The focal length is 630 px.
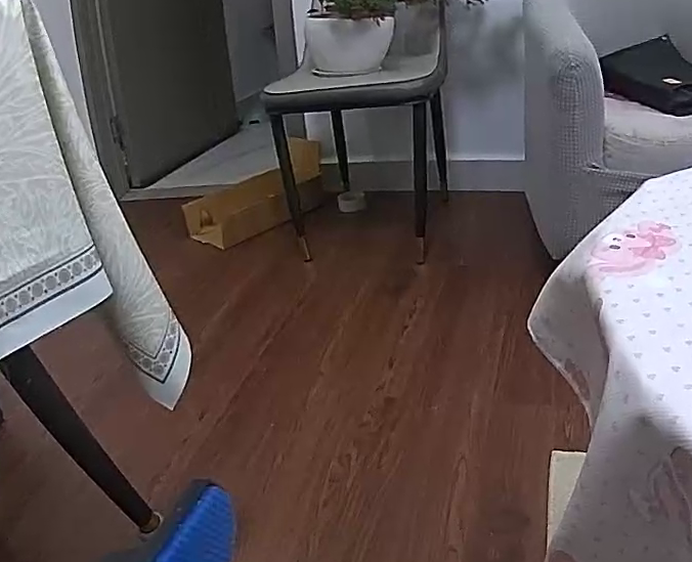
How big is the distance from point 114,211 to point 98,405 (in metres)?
0.727

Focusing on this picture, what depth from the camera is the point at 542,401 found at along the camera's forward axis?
0.982m

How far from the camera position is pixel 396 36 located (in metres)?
1.584

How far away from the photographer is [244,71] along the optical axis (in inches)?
114.77

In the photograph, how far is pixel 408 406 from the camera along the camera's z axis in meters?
1.031

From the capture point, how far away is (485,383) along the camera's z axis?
105.0 centimetres

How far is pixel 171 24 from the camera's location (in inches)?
96.23

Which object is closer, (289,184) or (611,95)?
(611,95)

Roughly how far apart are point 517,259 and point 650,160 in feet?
1.486

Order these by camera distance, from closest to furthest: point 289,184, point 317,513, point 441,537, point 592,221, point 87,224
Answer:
1. point 87,224
2. point 441,537
3. point 317,513
4. point 592,221
5. point 289,184

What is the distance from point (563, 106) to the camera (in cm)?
102.7

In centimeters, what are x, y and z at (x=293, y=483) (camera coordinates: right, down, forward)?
(-8.7, 30.1, 91.6)

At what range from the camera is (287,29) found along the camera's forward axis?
5.968 ft

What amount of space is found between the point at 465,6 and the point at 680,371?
1.602m

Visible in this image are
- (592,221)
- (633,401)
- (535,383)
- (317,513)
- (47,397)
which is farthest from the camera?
(592,221)

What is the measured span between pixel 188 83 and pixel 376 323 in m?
1.809

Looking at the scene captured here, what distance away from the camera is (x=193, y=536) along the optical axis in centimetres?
10.0

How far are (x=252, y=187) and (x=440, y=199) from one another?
0.556 metres

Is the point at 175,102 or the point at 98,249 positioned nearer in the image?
the point at 98,249

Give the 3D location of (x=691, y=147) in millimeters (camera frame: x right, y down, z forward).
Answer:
(617, -253, 1005)

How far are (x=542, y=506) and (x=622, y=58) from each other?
1.089 metres

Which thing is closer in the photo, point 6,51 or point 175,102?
point 6,51

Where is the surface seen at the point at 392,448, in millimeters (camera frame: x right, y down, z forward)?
(67, 257, 946)
